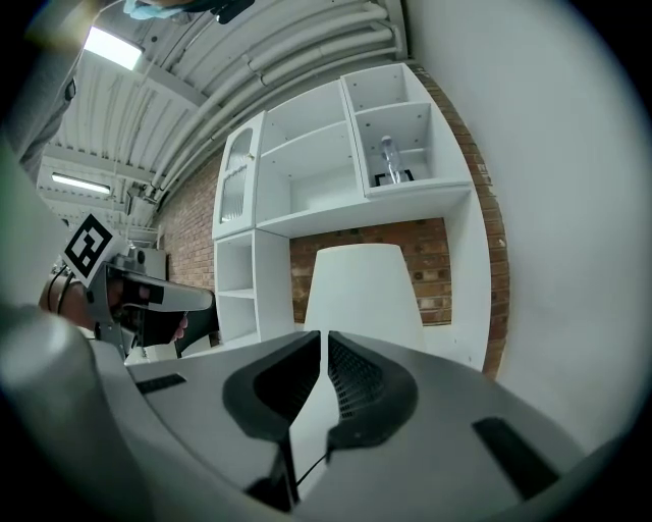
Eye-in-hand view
[request] From this vantage point, how far off is the surface at 226,236, in meters? No need to be exact. Reply in plain English.
[reply] The surface at 226,236 has a depth from the camera of 0.59 meters.
[request] From this vantage point, how far off is the surface at 348,189, in meters? No need to be exact. Reply in plain English.
[reply] The surface at 348,189 has a depth from the camera of 0.65 meters.
[request] From this vantage point, how far off is the surface at 288,146, in meters? No need to be exact. Reply in plain English.
[reply] The surface at 288,146 has a depth from the camera of 0.52 meters.
[request] From this vantage point, how far off is the surface at 204,257, in meters? No need to be exact. Reply in plain English.
[reply] The surface at 204,257 has a depth from the camera of 1.20 meters.
[request] From this vantage point, how far off is the surface at 409,217, in meters? No need to be exact. Reply in plain English.
[reply] The surface at 409,217 has a depth from the camera of 0.51 meters.
[request] From this vantage point, how far off is the surface at 415,133, in meters? No need to be exact. Reply in plain English.
[reply] The surface at 415,133 has a depth from the camera of 0.44 meters.
[request] Give the depth of the surface at 406,161 relative to the camera. Give it in meters. No need to be exact. Reply in plain English.
[reply] In camera coordinates, the surface at 406,161 has a depth of 0.55 meters.
